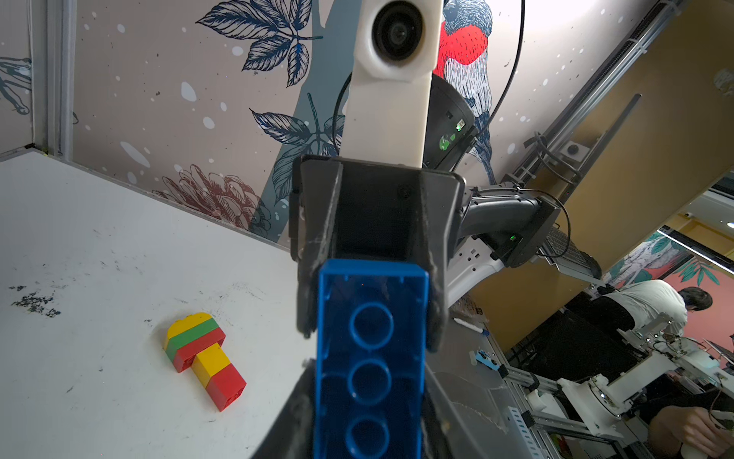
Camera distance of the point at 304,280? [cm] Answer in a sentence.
The camera sees the point at 304,280 at a depth of 8.0 cm.
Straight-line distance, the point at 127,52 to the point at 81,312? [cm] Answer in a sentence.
In the real scene, the point at 127,52 and the point at 81,312 are separated by 44.7 cm, point to point.
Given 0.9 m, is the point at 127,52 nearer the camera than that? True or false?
true
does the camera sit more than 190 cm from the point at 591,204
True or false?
false
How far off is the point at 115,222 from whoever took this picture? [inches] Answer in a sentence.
The estimated depth of the point at 115,222 from the camera is 19.2 in.
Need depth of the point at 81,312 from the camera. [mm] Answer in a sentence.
The camera sees the point at 81,312 at a depth of 362 mm.
